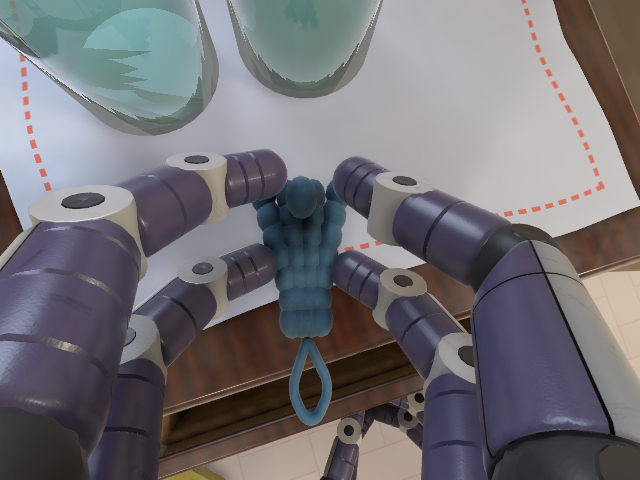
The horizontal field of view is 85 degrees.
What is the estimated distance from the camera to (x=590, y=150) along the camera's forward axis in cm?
31.1

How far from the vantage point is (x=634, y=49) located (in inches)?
16.54

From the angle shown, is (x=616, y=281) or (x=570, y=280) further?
(x=616, y=281)

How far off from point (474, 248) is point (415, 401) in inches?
12.44

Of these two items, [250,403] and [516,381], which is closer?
[516,381]

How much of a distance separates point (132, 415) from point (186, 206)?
0.073 m

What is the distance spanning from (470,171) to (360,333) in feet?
0.548

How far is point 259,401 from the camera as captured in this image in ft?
1.132

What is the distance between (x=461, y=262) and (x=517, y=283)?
1.25 inches

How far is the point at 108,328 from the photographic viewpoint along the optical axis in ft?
0.249

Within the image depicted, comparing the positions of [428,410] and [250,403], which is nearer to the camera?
[428,410]

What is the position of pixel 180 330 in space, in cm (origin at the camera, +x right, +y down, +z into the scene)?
(-6.2, 4.0, 15.4)

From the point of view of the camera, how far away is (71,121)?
283mm

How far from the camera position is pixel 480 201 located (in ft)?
0.977

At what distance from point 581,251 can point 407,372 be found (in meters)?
0.185

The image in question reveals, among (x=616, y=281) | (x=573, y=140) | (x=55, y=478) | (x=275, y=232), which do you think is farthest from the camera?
(x=616, y=281)

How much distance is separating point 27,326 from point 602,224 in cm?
38.6

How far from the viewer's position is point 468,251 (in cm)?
12.0

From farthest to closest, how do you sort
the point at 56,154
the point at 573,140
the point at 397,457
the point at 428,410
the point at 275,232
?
the point at 397,457, the point at 573,140, the point at 56,154, the point at 275,232, the point at 428,410

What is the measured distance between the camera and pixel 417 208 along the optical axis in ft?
0.447

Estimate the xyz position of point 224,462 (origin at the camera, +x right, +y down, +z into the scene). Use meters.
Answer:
(-0.288, 0.670, 1.050)

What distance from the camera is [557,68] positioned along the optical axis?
31.8 cm

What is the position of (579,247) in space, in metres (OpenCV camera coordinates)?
(0.224, 0.006, 0.301)
